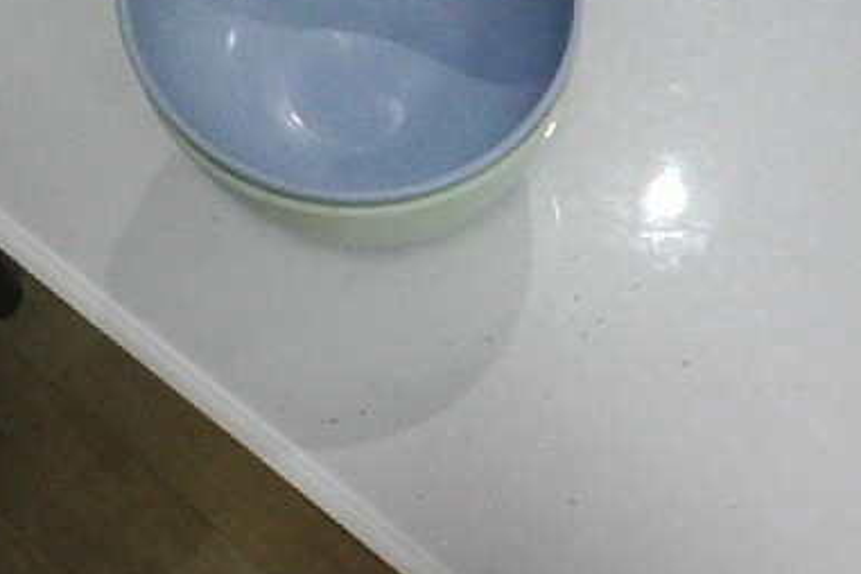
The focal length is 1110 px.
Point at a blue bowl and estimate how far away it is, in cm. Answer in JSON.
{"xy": [355, 50], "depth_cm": 38.6}
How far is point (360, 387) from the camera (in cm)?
36.2
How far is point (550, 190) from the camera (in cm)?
39.1
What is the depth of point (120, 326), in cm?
37.1
